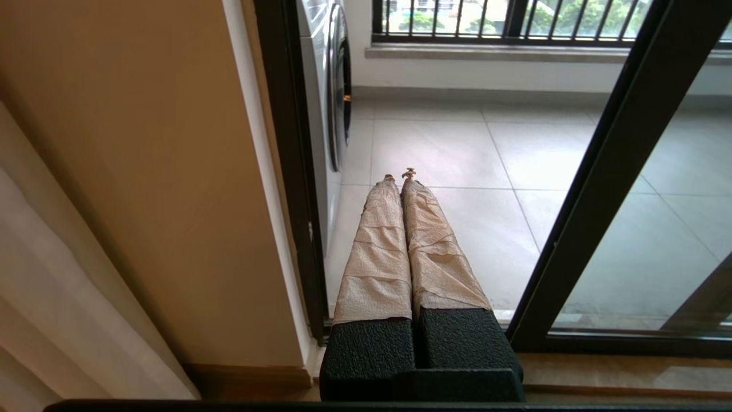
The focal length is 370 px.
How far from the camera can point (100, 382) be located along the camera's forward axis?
571 mm

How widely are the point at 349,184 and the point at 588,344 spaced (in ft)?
3.331

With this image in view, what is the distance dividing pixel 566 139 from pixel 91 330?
6.334 ft

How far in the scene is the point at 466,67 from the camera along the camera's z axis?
2048 millimetres

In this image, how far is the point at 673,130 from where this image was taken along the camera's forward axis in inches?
22.69

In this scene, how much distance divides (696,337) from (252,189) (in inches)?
43.86

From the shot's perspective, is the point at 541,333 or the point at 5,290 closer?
the point at 5,290

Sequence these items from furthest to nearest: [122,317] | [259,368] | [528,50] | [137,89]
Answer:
[528,50], [259,368], [122,317], [137,89]

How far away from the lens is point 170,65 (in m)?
0.413

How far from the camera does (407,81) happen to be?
2120mm

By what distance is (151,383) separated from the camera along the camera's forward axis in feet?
2.153

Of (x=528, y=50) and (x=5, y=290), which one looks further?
(x=528, y=50)

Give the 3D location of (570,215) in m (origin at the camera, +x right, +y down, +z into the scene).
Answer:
(0.371, 0.004, 0.666)

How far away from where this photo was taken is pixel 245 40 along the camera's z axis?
44.2 centimetres

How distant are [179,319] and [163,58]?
0.553m

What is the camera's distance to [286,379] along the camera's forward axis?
881 millimetres

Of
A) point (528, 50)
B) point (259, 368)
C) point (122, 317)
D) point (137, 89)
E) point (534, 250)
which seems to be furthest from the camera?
point (528, 50)

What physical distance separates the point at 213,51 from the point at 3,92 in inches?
11.05

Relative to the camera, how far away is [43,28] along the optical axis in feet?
1.291

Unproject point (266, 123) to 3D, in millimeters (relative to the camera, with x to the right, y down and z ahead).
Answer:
(-146, -131, 539)

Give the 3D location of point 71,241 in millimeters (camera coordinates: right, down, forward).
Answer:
(-421, 40, 523)

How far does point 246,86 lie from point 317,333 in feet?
2.151

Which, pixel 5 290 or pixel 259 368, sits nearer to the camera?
pixel 5 290
